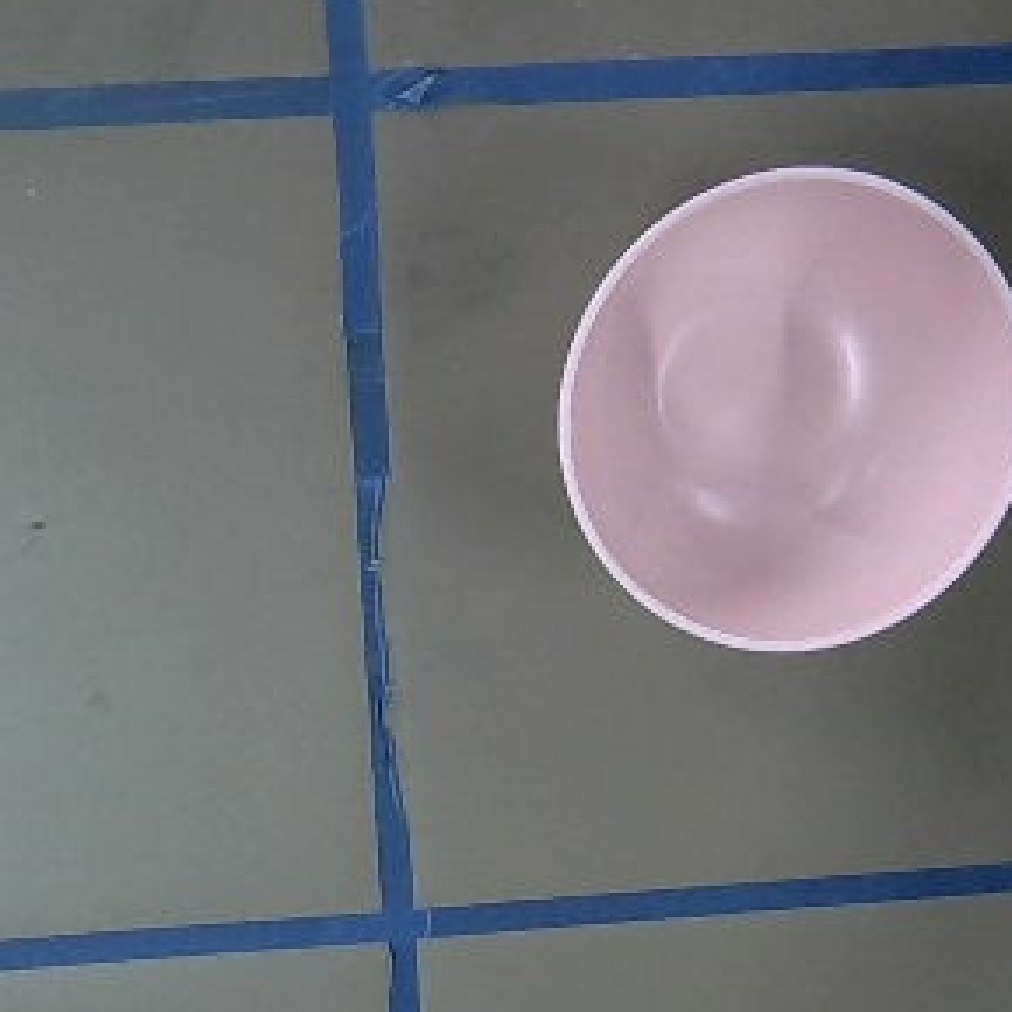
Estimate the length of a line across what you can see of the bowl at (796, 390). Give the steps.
Physical size ≈ 11.9 cm
Opposite edges: (622, 583), (971, 234)
Size in the image = √((971 - 622)² + (583 - 234)²) = 494 px
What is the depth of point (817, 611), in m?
0.43
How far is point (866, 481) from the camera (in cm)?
44.6
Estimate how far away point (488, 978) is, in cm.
49.5
